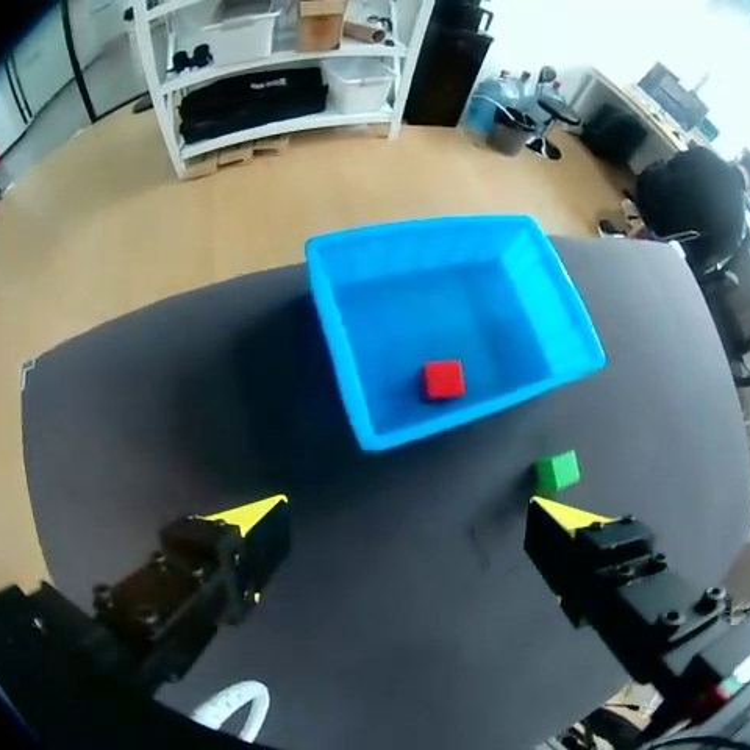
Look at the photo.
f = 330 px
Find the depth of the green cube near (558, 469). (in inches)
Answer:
11 inches
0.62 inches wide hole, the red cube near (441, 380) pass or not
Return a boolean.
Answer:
false
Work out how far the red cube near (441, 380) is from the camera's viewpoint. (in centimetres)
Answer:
26 centimetres
